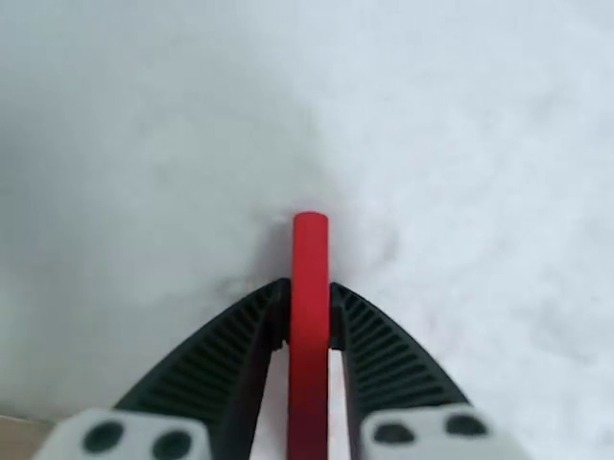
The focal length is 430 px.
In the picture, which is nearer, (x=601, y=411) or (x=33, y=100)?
(x=33, y=100)

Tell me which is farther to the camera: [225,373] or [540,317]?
[540,317]

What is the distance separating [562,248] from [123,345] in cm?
14.5

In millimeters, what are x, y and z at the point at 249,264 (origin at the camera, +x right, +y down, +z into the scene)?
(-21, 11, 136)

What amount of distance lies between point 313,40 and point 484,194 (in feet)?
0.211

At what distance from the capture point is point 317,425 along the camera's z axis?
0.106m

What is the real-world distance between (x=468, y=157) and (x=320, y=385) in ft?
0.244

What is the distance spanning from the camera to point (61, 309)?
0.468 feet

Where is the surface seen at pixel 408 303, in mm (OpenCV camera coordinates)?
(29, 23, 139)

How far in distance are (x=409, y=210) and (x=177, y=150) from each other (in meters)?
0.069

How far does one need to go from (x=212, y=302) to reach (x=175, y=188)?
39 mm

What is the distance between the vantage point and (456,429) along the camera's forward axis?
3.02 inches

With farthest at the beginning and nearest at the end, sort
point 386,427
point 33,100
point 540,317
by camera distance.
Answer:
1. point 540,317
2. point 33,100
3. point 386,427

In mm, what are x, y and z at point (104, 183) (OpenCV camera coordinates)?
(-63, -14, 127)

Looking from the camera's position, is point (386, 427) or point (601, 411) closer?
point (386, 427)

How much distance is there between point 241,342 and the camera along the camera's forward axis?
0.330 ft

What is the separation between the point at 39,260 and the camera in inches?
5.38

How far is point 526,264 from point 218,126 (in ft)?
0.330

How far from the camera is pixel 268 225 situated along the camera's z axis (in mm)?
131

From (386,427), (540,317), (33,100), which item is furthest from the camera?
(540,317)

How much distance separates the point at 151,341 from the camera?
0.146m

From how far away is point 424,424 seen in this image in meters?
0.076

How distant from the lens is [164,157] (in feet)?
0.407
